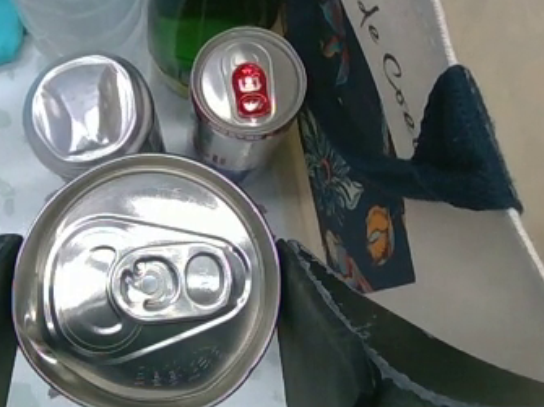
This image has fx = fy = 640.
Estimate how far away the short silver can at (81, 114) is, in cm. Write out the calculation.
Actual size ≈ 5.4 cm
Endpoints: (27, 132), (150, 92)
Size in pixels = √((150 − 27)² + (132 − 92)²) = 129 px
Depth = focal length × actual size ÷ size in pixels = 640 × 5.4 ÷ 129 = 26.8 cm
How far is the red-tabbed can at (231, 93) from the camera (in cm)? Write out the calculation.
Actual size ≈ 5.0 cm
Endpoints: (192, 70), (288, 127)
Size in pixels = √((288 − 192)² + (127 − 70)²) = 112 px
Depth = focal length × actual size ÷ size in pixels = 640 × 5.0 ÷ 112 = 28.6 cm
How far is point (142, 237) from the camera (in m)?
0.13
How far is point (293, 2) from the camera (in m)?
0.31
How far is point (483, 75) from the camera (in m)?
0.40
